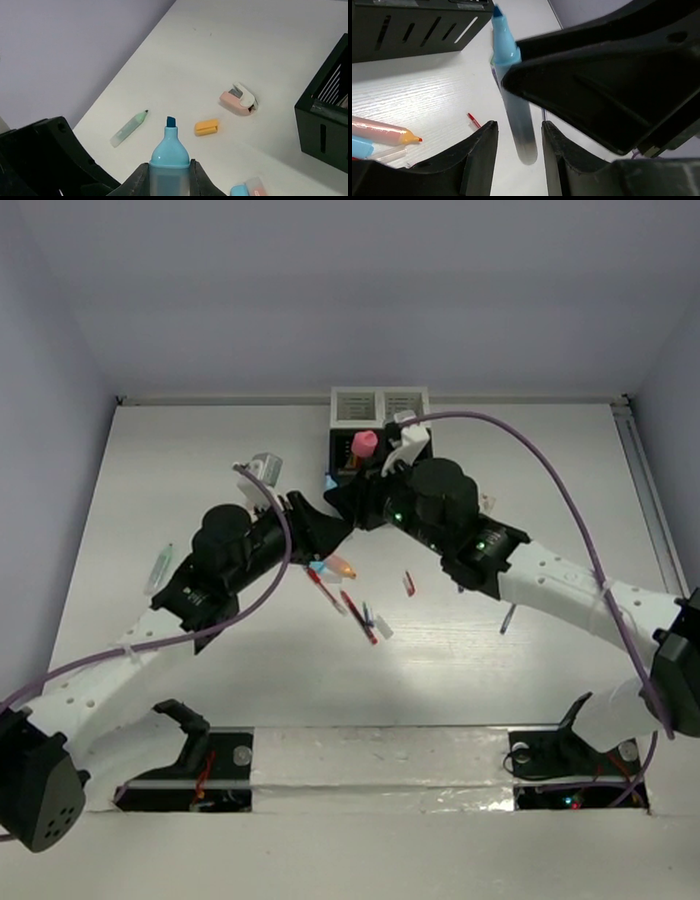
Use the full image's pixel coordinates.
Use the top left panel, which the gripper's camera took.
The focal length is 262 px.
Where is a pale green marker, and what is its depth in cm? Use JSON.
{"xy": [129, 129], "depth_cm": 54.8}
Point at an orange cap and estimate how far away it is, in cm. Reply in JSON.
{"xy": [206, 126], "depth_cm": 45.5}
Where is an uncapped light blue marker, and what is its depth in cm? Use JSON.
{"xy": [169, 193], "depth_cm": 14.8}
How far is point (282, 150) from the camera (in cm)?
39.3
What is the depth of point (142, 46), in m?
0.667
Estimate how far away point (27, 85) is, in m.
0.557
